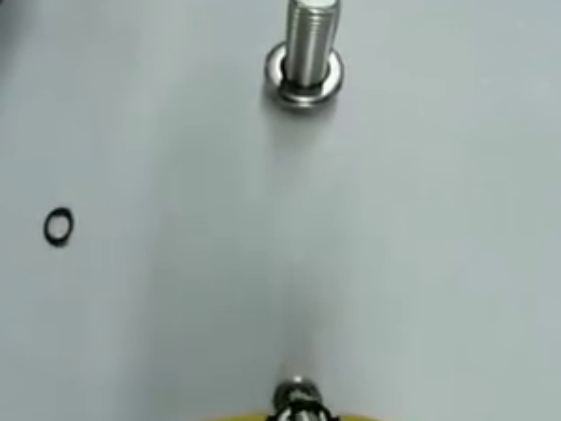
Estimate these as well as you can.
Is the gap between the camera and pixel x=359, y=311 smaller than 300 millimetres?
Yes

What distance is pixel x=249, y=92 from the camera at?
The photo places pixel x=249, y=92 at a depth of 186 millimetres.

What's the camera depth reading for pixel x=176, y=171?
Seen from the camera, pixel x=176, y=171 lies at a depth of 176 millimetres.

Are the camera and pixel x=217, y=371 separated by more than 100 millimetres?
Yes

